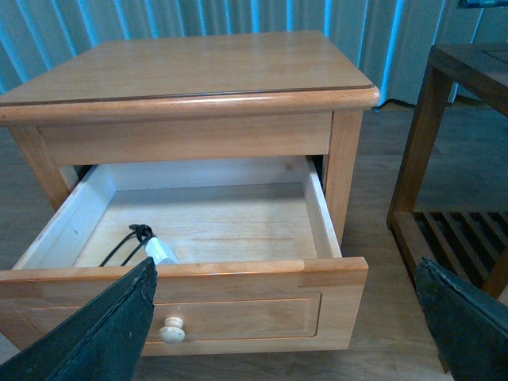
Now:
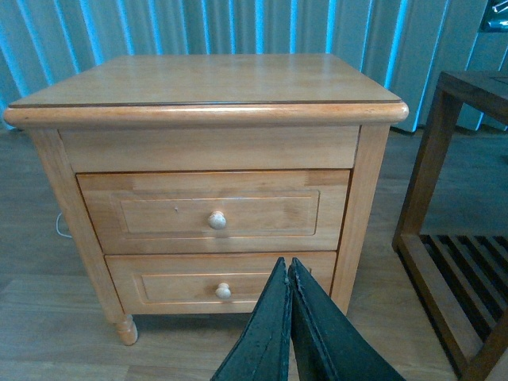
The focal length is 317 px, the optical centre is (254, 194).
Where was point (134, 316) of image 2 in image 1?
hidden
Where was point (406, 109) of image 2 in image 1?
[377, 95]
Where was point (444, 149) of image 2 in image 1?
[436, 126]
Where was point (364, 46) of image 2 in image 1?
[365, 15]
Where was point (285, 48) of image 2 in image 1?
[282, 21]
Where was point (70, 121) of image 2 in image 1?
[46, 118]
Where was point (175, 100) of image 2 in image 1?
[147, 93]
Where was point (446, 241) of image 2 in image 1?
[440, 218]
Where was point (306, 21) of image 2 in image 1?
out of view
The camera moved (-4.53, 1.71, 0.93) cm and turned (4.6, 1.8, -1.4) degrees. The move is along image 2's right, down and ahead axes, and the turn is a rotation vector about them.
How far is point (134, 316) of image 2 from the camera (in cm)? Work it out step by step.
Match in image 1: hidden, so can't triangulate
Depth ≈ 69.5 cm
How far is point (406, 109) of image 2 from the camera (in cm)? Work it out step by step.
Match in image 1: (377, 95)
Lens distortion: small
Corrected for the turn = (377, 95) rotated by (-4.6, -1.8, 1.4) degrees = (365, 126)
Shift in x = 365 - 406 = -41 px
Pixels from centre = 365 - 254 = 111 px
Depth = (focal length × move right - pixels from centre × move ahead) / shift = (317 × (-4.53) - 111 × 0.93) / (-41) = (-1436.01 - 103.23) / (-41) = -1539.24 / (-41) = 37.5 cm
